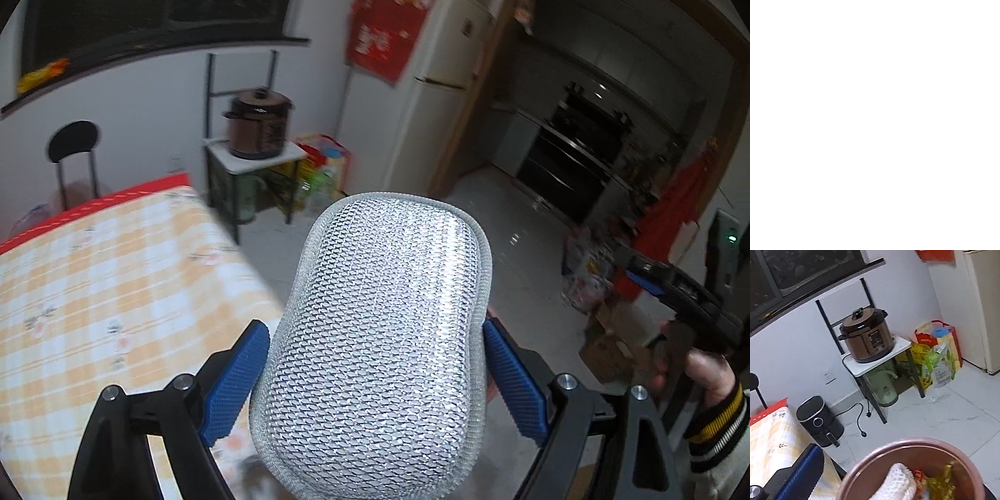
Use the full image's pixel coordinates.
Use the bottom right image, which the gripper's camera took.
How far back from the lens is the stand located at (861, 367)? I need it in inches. about 52.5 inches
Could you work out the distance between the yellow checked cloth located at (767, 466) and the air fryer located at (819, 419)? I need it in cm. about 102.3 centimeters
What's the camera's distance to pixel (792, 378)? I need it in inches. about 61.9 inches
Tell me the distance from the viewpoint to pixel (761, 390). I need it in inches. about 59.2 inches
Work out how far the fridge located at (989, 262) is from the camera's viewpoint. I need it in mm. about 1051 millimeters
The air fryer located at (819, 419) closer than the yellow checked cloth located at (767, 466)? nope
